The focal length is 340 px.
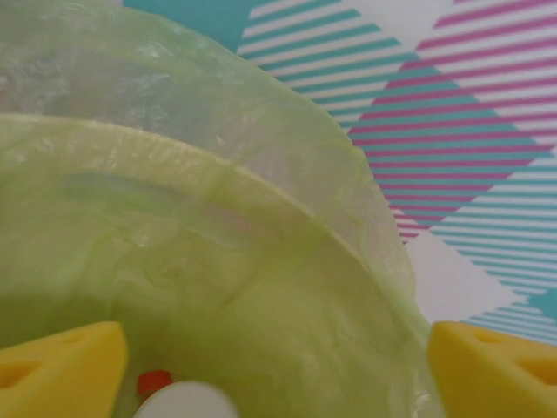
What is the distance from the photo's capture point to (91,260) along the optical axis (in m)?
0.192

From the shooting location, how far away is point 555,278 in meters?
0.221

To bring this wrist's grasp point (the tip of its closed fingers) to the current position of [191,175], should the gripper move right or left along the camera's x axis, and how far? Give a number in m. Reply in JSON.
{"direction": "left", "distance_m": 0.035}

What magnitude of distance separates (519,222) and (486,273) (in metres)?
0.052

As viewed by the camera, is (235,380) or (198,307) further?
(235,380)

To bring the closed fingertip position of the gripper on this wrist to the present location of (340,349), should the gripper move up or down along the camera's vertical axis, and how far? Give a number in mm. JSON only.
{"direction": "down", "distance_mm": 32}

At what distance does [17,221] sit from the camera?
15.0 cm

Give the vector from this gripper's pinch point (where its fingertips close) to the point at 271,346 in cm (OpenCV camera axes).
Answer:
(-0.2, 4.7, 11.3)

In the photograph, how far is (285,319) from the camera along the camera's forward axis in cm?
18.8

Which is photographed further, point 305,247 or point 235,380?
point 235,380

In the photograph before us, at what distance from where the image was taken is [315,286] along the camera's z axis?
0.525 feet

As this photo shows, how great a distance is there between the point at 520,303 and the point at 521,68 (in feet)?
0.571

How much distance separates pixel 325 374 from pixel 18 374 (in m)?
0.141

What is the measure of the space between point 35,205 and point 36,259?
0.049 meters

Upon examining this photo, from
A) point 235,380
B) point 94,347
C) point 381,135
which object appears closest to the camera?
point 94,347

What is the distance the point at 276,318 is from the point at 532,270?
6.88 inches

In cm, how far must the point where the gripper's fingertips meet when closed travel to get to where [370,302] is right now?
6.3

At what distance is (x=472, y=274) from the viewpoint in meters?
0.250

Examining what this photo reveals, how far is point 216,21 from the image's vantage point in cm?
20.9

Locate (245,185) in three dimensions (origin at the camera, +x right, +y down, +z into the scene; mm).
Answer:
(-11, -10, 141)

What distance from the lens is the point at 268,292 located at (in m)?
0.186

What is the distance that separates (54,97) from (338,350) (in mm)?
158

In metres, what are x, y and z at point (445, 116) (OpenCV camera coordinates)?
(0.094, -0.051, 0.186)

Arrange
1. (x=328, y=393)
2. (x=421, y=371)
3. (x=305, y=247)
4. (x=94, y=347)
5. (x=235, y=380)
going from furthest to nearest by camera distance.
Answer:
(x=235, y=380) > (x=328, y=393) > (x=305, y=247) > (x=421, y=371) > (x=94, y=347)

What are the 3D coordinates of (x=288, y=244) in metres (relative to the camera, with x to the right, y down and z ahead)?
(0.007, 0.015, 0.155)

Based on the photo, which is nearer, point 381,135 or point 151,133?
point 151,133

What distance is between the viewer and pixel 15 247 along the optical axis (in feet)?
0.539
